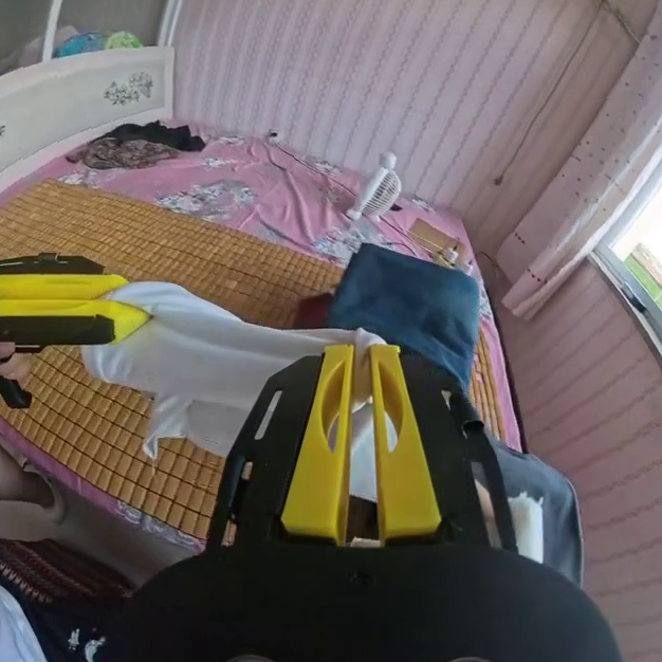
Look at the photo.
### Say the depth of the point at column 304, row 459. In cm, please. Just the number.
7.1

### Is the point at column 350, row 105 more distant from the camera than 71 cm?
Yes.

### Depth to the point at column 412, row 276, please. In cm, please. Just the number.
63.0

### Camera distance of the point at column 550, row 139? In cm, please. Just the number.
138.4

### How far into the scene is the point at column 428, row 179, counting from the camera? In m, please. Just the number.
1.837

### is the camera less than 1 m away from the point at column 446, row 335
Yes.

